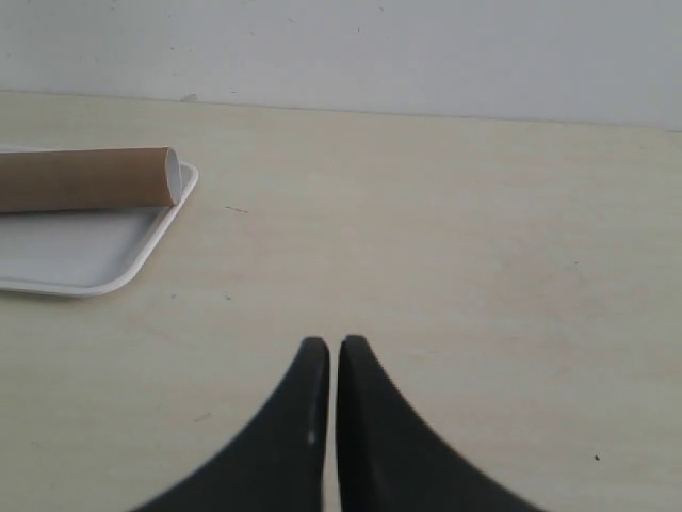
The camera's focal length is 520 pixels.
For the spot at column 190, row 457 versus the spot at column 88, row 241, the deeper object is the spot at column 88, row 241.
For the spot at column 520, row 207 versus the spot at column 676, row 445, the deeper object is the spot at column 520, row 207.
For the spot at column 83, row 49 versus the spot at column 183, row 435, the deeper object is the spot at column 83, row 49.
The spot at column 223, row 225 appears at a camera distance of 44.7 centimeters.
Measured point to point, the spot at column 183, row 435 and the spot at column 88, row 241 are 20.6 centimeters apart.
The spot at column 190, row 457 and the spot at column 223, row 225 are 21.2 centimeters apart.
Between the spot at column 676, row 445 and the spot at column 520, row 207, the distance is 24.0 centimeters.
